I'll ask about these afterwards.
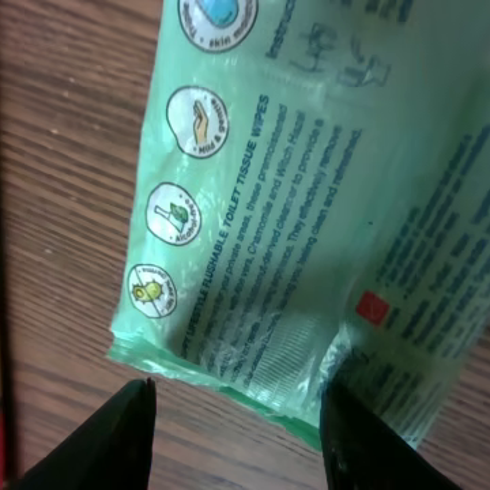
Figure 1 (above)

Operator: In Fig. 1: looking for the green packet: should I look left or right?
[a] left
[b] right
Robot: b
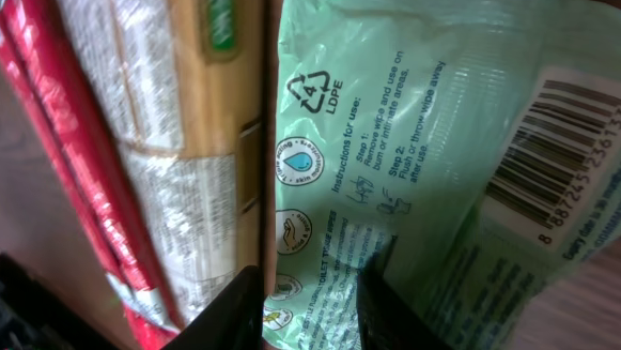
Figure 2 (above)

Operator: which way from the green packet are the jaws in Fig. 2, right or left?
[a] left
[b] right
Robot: a
